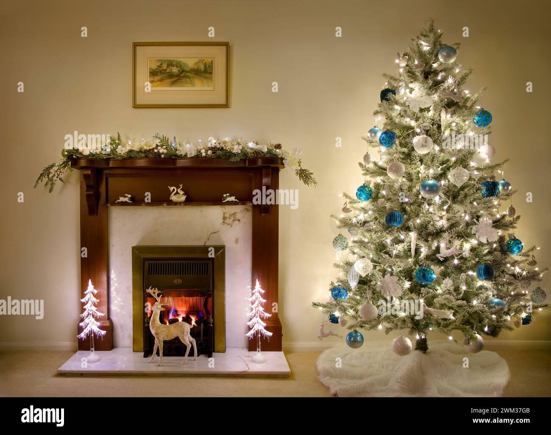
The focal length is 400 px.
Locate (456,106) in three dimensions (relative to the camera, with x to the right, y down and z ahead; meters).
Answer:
(1.30, -0.80, 2.86)

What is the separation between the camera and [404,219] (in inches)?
112

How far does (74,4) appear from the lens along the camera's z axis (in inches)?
142

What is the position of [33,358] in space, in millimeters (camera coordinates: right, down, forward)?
(-2121, 1232, 3486)

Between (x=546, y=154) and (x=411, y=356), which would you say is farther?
(x=546, y=154)

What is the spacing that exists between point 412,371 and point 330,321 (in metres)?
0.71

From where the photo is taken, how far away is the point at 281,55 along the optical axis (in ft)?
12.0

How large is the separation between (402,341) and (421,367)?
12.4 inches

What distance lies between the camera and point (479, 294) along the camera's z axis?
2.78 m

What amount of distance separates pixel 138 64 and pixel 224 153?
1.24 m

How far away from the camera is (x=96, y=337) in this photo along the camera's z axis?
3.49 metres

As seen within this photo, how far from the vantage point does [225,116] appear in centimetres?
365

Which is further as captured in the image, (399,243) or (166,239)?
(166,239)

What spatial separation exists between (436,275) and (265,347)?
1.56m

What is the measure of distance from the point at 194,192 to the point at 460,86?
225 cm

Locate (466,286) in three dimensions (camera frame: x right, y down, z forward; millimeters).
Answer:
(1342, 488, 2799)

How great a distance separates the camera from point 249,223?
3.57 metres

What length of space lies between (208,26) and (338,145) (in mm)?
1600

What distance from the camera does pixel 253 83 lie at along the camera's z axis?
365cm

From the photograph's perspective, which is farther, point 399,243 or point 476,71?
point 476,71

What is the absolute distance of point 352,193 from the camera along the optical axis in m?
3.69
